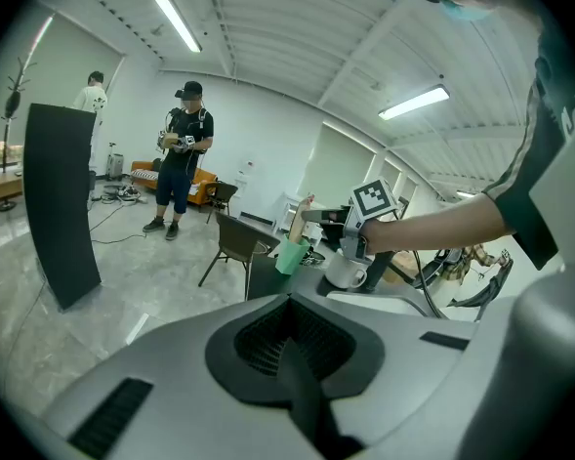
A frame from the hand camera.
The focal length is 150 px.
[request] Find which of the spot at pixel (361, 139) and the green cup @ (292, 258) lies farther from the camera.
[reply] the spot at pixel (361, 139)
[request] depth of the spot at pixel (218, 287)
[reply] 46.5 in
[request] Which has more distance from the camera: the spot at pixel (378, 188) or the spot at pixel (292, 179)?
[reply] the spot at pixel (292, 179)
[request] What margin of depth does the spot at pixel (357, 139) have over the spot at pixel (386, 202)?
[reply] 108.0 in
[request] Give the 3D distance separating the green cup @ (292, 258) and the spot at pixel (218, 287).
[reply] 43.8 in
[request] Please report the distance between the lens and the spot at pixel (170, 126).
[reply] 41.1 in
